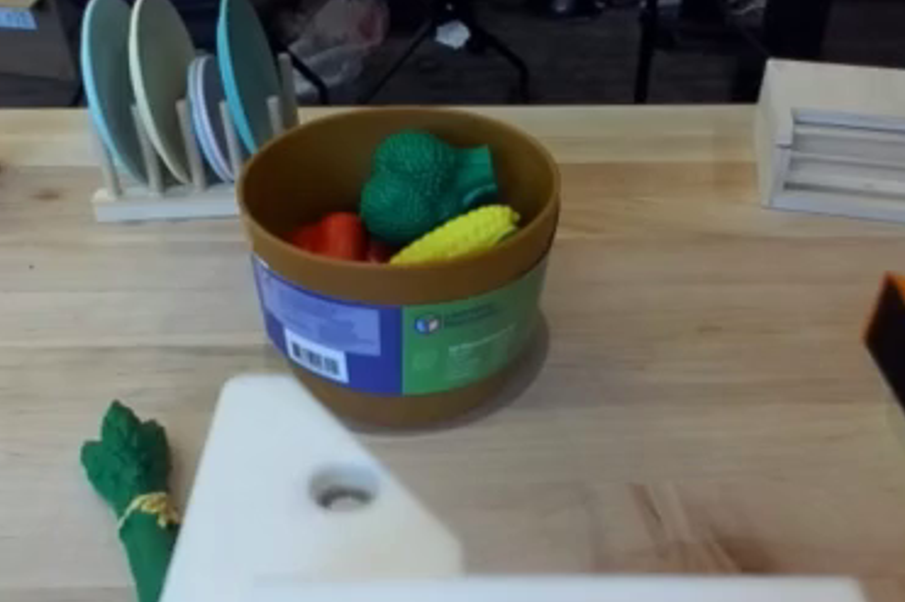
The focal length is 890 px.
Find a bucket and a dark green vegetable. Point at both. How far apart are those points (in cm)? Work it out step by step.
Bucket: pixel (401, 320), depth ≈ 34.8 cm
Dark green vegetable: pixel (132, 493), depth ≈ 34.4 cm
Difference across the image ≈ 12.3 cm
Depth difference = 34.8 - 34.4 = 0.4 cm
Straight-line distance = √(difference across the image² + depth difference²) = √(12.3² + 0.4²) = 12.3 cm
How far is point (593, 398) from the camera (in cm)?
41.5
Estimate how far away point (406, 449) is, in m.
0.389
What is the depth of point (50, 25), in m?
2.704
